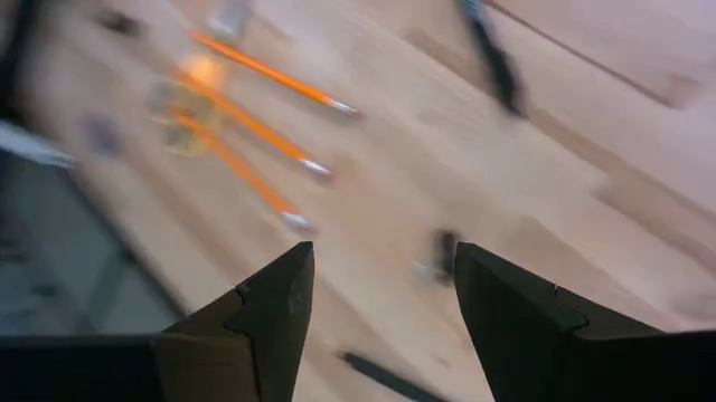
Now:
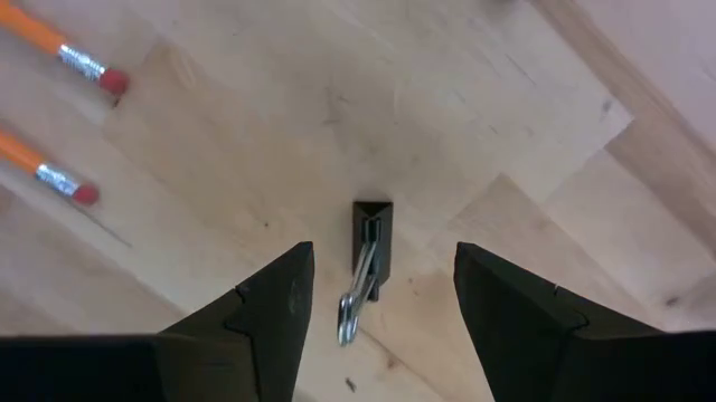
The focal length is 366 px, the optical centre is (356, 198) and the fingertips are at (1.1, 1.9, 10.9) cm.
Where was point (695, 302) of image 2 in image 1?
[697, 307]
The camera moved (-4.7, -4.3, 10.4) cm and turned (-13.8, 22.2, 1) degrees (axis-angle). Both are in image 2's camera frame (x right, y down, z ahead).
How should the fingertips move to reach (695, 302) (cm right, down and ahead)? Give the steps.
Same point in image 1: (697, 307)
Lens distortion: small
Corrected for the turn = (697, 307) rotated by (13.8, -22.2, -1) degrees = (489, 198)
Disparity in x = 489 - 695 = -206 px
Pixels from centre = 489 - 356 = 133 px
Depth = (focal length * move right - pixels from centre * move ahead) / disparity = (366 * (-4.7) - 133 * 10.4) / (-206) = (-1720.2 - 1383.2) / (-206) = -3103.4 / (-206) = 15.1 cm
Right of the camera: about 14.2 cm
Down from the camera: about 4.3 cm
Offset = (right, down, depth) - fingertips = (14.2, 4.3, 15.1) - (1.1, 1.9, 10.9) = (13.1, 2.4, 4.2) cm
Would closing now pinch that exact spot? no
